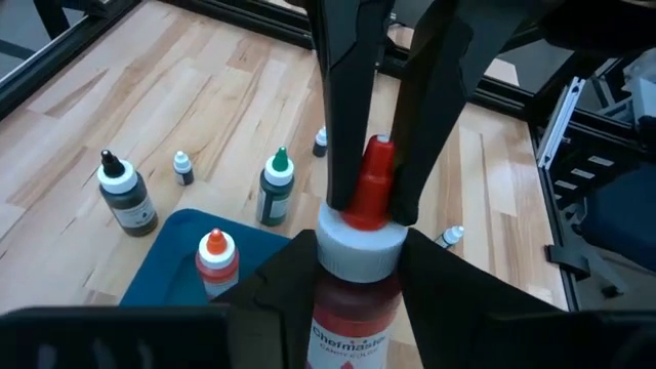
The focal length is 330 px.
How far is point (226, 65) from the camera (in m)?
0.52
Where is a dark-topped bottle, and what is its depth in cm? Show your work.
Position in the image: (125, 195)
Edges: (106, 202), (143, 182)
Span in the image = sqrt((143 - 106)^2 + (202 - 182)^2) = 42 px
True span: about 3.5 cm
Depth = focal length * true span / span in the image = 330 * 3.5 / 42 = 27.5 cm
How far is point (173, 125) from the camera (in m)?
0.44
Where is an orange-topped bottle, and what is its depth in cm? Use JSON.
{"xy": [214, 255], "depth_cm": 25.4}
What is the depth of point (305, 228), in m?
0.40
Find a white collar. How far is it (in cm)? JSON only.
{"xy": [353, 238], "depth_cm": 9.1}
